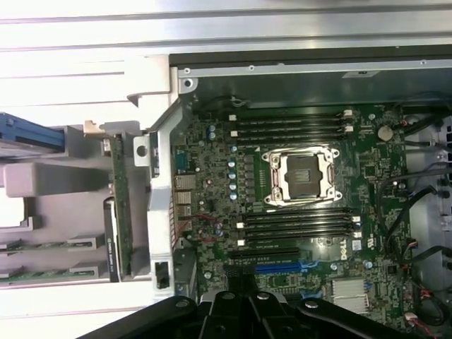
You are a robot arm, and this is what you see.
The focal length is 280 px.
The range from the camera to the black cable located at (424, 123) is 0.376 metres.
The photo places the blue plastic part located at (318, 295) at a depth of 0.361 metres.
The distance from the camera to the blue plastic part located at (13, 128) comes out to 0.253 metres.
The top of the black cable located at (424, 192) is 0.036 metres above the table.
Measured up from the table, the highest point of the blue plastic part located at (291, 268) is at 0.027 metres.
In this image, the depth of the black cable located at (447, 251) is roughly 0.369 metres.
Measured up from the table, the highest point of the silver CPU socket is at 0.022 metres.
